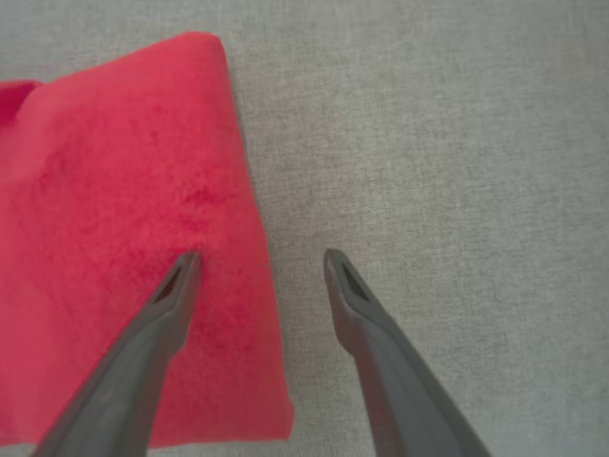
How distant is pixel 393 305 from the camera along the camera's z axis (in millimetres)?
135

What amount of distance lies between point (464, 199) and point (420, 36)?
73 mm

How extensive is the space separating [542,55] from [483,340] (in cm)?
12.6

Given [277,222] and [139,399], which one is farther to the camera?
[277,222]

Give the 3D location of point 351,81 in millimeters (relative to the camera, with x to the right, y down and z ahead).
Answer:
(20, -64, 142)

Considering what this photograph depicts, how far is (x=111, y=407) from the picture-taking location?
53mm

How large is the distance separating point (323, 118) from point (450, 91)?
5.5 cm

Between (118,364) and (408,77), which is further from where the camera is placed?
(408,77)

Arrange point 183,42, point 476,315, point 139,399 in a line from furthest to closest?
point 476,315
point 183,42
point 139,399

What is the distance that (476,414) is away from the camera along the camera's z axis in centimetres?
13.3

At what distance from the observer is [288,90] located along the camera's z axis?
0.14 m

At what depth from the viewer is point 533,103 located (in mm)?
143

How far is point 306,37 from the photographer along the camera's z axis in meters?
0.14

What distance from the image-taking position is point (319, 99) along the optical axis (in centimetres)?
14.1

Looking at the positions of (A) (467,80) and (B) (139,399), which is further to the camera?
(A) (467,80)

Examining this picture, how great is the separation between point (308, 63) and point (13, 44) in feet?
0.50

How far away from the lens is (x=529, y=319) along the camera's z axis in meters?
0.14

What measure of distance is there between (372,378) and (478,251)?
9.1cm

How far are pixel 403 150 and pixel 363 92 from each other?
0.03m

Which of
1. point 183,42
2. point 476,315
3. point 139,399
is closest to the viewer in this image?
point 139,399

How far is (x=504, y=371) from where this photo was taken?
13.5 cm

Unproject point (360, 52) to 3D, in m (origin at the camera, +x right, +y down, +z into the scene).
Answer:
(0.024, -0.077, 0.144)

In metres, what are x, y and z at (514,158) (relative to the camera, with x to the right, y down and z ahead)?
(0.088, -0.029, 0.141)
